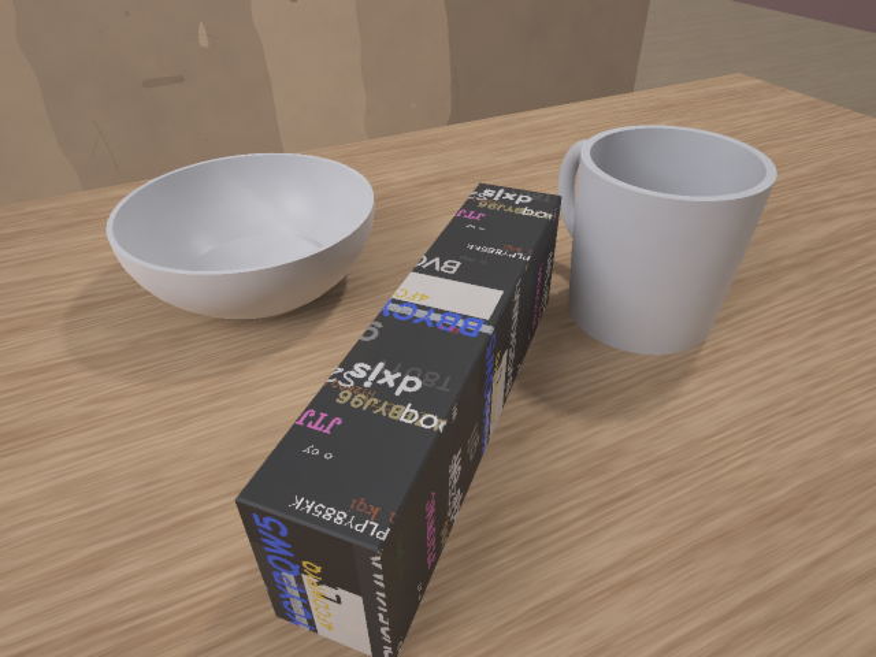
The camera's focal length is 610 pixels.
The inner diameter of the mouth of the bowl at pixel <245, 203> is 13.7 centimetres.
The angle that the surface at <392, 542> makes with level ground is 89 deg.
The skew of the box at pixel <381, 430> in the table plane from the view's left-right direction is 69 deg.
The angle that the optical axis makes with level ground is 38 deg.
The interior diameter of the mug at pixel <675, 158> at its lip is 7.9 centimetres.
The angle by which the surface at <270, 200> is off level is 56 deg.
